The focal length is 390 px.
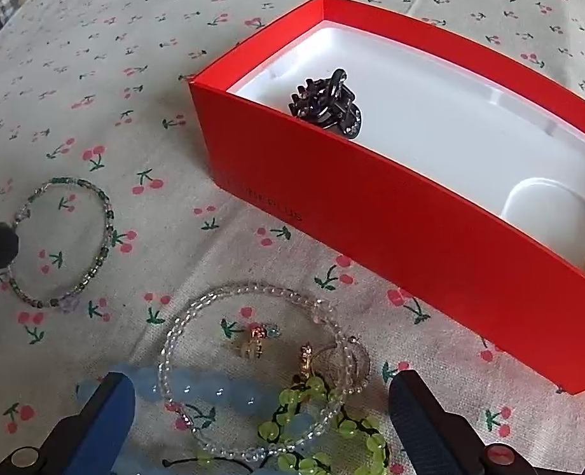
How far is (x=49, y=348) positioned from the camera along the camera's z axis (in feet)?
0.407

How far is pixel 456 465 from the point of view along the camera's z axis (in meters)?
0.066

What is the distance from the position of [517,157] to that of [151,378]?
156 mm

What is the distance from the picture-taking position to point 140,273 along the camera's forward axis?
0.463 ft

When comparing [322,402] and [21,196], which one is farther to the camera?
[21,196]

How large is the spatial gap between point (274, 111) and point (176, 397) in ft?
0.315

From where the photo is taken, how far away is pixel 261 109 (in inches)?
4.47

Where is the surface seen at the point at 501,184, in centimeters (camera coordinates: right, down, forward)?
(7.4, -2.0, 12.4)

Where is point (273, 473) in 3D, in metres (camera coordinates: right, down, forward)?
(-0.005, 0.070, 0.101)

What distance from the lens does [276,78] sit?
149mm

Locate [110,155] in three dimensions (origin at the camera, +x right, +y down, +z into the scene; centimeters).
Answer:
(-8.8, -4.2, 17.4)

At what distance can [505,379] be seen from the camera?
0.117m

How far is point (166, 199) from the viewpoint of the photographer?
0.160m

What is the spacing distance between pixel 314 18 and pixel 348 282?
122mm

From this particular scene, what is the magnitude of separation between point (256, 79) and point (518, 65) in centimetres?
10.8

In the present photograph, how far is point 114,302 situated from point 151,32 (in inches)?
8.83

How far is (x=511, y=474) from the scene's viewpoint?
6.0 centimetres

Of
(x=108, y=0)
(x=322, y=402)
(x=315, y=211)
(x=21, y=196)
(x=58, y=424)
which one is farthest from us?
(x=108, y=0)

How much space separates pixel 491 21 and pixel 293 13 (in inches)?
7.68

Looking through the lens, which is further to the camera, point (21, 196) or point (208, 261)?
point (21, 196)

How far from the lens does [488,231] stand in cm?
9.3

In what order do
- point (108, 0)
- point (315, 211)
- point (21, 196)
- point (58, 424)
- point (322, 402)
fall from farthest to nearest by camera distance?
point (108, 0), point (21, 196), point (315, 211), point (322, 402), point (58, 424)

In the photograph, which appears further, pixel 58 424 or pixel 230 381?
pixel 230 381
